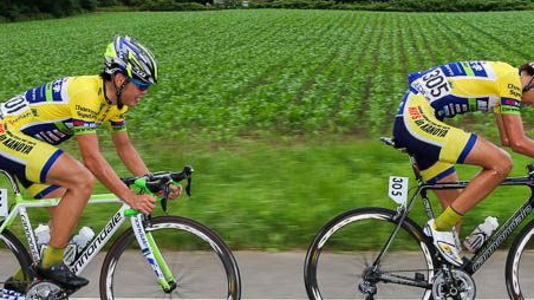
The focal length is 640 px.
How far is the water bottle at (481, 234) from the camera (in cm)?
413.9
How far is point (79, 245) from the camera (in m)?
3.92
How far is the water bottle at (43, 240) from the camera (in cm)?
393.8
